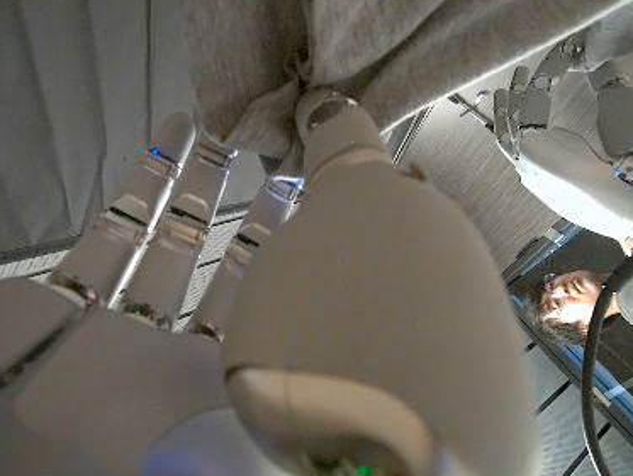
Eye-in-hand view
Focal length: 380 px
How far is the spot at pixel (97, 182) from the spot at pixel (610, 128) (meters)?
approximately 0.702 meters

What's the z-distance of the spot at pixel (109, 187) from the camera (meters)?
approximately 0.664 meters

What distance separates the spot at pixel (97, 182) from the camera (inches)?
approximately 25.2 inches

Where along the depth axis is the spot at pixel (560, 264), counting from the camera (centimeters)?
approximately 195.2 centimeters

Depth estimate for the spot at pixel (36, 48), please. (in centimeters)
approximately 44.7 centimeters

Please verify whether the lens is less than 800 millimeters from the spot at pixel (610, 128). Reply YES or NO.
YES

